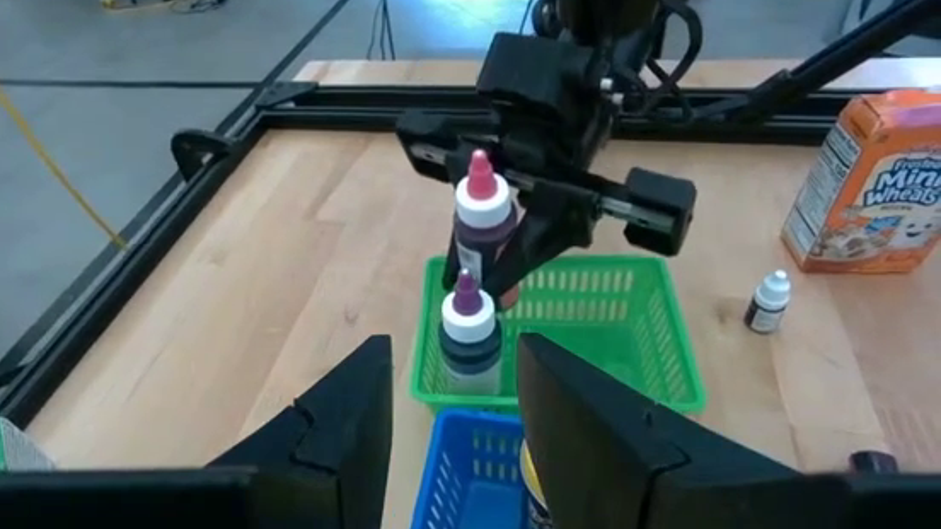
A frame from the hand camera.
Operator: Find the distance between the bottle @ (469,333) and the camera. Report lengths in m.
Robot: 0.278 metres.
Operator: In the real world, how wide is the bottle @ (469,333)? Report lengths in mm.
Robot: 31 millimetres.
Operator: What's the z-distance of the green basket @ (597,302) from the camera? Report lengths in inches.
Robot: 14.6 inches.
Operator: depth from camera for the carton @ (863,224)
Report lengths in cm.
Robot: 35.8 centimetres.
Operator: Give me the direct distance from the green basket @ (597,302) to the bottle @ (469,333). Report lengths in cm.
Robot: 13.5 centimetres.
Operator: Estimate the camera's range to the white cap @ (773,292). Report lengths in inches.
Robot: 13.6 inches.
